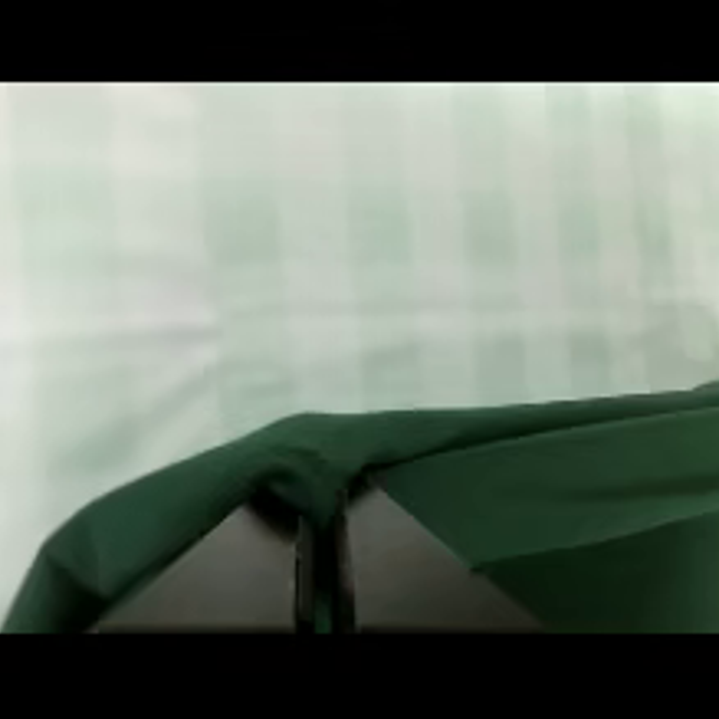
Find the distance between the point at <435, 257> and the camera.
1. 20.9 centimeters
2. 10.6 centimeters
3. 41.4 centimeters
3
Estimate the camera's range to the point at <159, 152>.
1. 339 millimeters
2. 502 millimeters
1
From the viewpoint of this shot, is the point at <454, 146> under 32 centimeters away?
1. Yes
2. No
2
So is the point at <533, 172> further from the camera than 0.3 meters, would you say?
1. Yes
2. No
1
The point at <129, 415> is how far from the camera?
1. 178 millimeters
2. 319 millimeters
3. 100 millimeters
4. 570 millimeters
2
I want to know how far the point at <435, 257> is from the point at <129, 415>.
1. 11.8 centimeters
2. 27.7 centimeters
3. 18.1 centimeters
3
